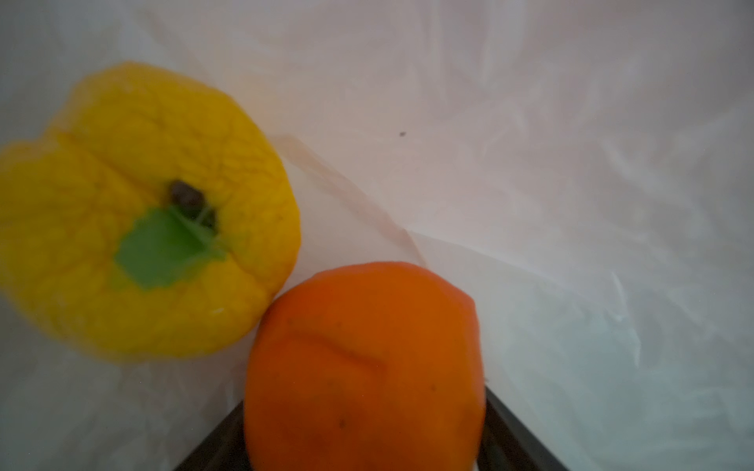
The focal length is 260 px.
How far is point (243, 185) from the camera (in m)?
0.07
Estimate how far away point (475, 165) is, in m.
0.17
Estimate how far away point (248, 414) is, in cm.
7.0
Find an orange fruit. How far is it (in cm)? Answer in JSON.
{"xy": [365, 380], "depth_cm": 6.4}
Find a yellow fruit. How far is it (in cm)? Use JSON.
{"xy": [145, 130], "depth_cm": 5.6}
